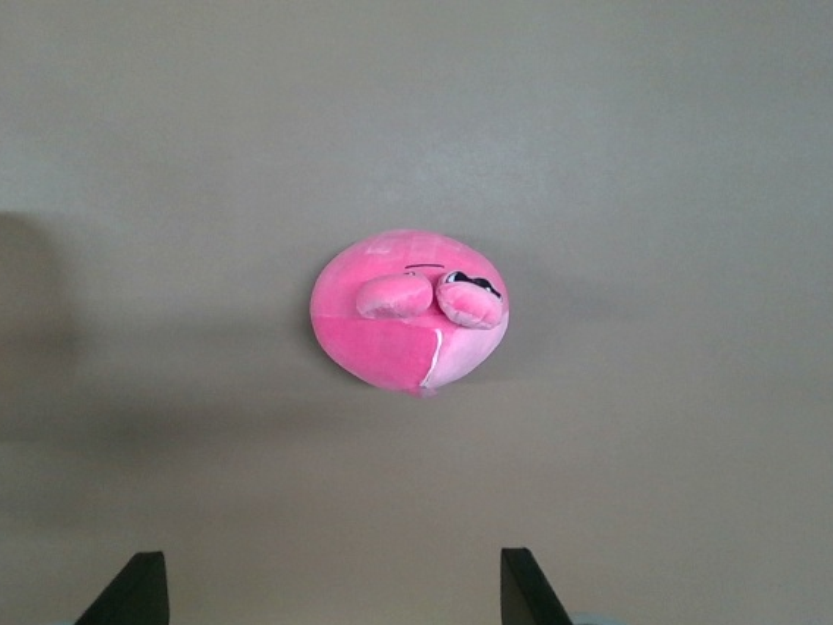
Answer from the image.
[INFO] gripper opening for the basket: not in frame
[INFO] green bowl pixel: no green bowl in this image
